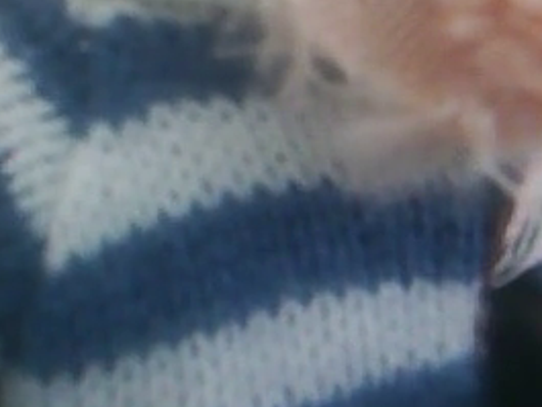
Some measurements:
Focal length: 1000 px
Need depth of the spot at pixel 166,138 from the camera. Use centimeters. Roughly is fine. Answer: 9 centimetres
distance camera the spot at pixel 230,403
Use centimeters. Roughly is fine. Answer: 9 centimetres
Is it more than 10 centimetres from the camera to the spot at pixel 52,236? Answer: no
Check: the spot at pixel 58,350 nearer than 3.7 centimetres to camera? Answer: no
Under 5 centimetres from the camera, the spot at pixel 385,403? Answer: no
Between the spot at pixel 385,403 and the spot at pixel 52,236, how far is it (centimeters)? Roughly is fine. Answer: 3 centimetres
Can you measure the spot at pixel 166,138 to the spot at pixel 336,309 (centimeters)? Roughly is fine. Answer: 2 centimetres
